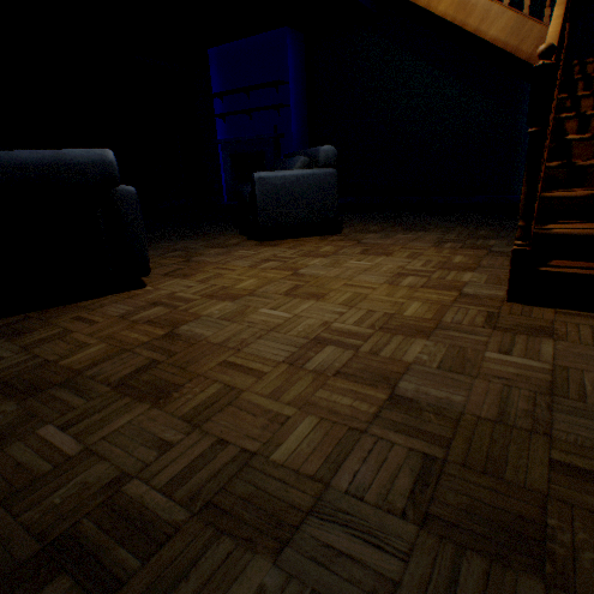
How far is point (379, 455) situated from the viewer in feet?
3.81

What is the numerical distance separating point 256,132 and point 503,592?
8.24 m

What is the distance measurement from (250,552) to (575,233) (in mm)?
2412

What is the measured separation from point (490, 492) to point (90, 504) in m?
1.06

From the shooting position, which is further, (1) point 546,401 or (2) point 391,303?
(2) point 391,303

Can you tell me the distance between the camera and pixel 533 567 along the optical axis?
837 mm

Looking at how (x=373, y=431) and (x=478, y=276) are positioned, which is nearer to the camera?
(x=373, y=431)

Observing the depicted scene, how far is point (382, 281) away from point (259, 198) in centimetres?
200

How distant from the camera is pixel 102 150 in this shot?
8.24 feet

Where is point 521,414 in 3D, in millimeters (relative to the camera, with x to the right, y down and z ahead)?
(748, 390, 1302)

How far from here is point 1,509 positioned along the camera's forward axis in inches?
41.2

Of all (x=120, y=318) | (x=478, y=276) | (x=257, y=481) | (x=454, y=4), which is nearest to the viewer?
(x=257, y=481)

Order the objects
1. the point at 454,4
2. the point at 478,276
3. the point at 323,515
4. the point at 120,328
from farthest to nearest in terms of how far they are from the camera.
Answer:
the point at 454,4
the point at 478,276
the point at 120,328
the point at 323,515

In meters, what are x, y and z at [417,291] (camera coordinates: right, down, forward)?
(0.78, -0.04, 2.51)

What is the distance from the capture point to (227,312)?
7.65 feet

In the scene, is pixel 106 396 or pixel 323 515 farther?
pixel 106 396

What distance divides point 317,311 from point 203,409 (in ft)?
3.36

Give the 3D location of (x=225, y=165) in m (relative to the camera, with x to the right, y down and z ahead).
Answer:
(-1.58, -2.89, 8.27)

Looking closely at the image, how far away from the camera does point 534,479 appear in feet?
3.44

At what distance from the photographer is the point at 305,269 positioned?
3.16 m

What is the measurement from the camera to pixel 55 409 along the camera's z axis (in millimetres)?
1470

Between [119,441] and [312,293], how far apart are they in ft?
5.11

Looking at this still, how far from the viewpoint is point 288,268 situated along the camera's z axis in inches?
127
